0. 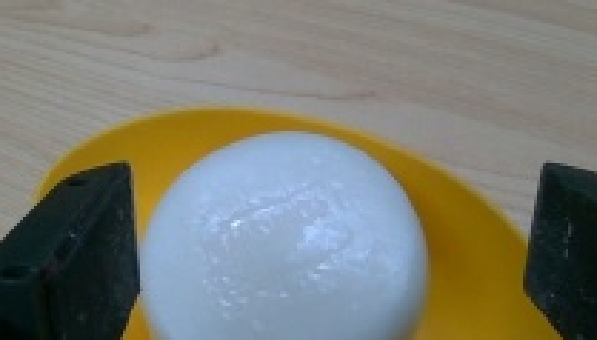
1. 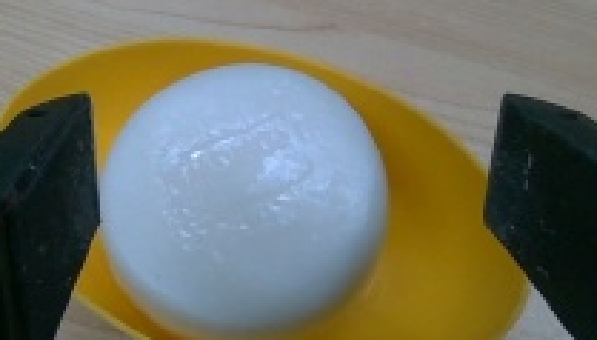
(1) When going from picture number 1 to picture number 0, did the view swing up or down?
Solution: Up
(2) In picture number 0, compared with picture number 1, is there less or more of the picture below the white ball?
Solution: Less
